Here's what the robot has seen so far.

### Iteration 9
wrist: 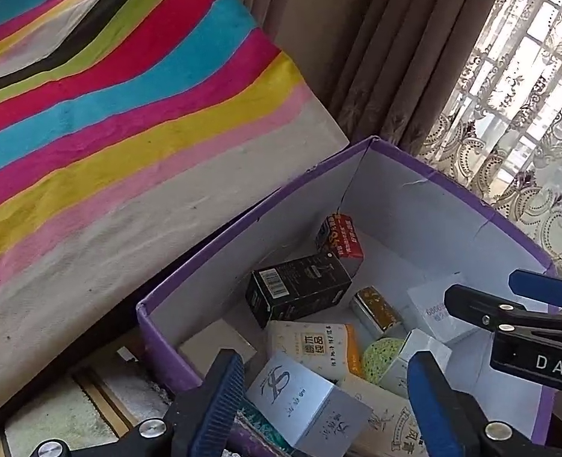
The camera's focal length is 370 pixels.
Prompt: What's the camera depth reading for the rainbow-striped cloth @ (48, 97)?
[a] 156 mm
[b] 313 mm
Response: b

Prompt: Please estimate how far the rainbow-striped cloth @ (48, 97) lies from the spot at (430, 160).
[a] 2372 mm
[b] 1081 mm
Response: b

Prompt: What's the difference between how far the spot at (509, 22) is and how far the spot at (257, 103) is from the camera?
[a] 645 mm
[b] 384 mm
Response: b

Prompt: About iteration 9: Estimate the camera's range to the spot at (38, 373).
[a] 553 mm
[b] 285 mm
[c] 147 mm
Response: c


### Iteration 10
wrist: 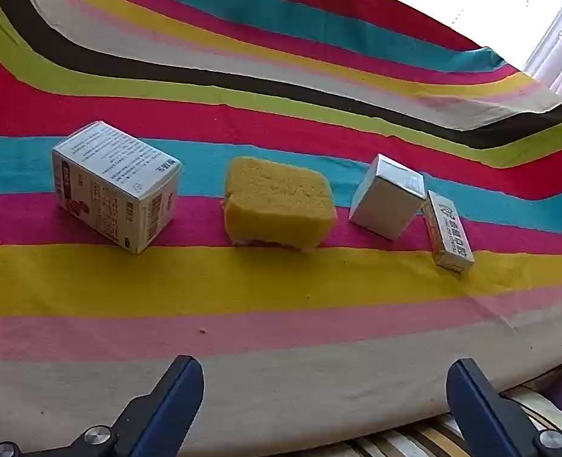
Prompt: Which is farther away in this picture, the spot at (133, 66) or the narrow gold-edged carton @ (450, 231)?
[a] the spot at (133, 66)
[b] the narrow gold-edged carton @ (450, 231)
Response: a

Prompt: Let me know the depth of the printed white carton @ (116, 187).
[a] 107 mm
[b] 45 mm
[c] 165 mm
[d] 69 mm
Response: c

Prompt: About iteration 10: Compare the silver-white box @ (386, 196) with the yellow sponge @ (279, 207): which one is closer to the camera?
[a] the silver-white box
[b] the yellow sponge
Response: b

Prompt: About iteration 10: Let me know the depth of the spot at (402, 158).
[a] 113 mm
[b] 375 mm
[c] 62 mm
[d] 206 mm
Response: b

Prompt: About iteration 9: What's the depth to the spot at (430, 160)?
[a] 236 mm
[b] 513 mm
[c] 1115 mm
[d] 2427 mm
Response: c

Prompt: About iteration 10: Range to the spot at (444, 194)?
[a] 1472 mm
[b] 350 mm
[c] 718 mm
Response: b

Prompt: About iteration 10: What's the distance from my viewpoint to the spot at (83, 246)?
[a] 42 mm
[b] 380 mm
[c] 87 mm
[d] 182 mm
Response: d

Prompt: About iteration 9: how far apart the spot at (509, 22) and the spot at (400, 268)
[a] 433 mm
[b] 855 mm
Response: b

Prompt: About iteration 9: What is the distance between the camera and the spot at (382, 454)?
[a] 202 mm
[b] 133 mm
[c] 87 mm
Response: a

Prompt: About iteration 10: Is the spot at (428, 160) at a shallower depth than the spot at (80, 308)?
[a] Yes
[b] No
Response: b

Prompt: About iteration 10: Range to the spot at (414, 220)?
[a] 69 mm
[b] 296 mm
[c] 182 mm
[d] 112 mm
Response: b

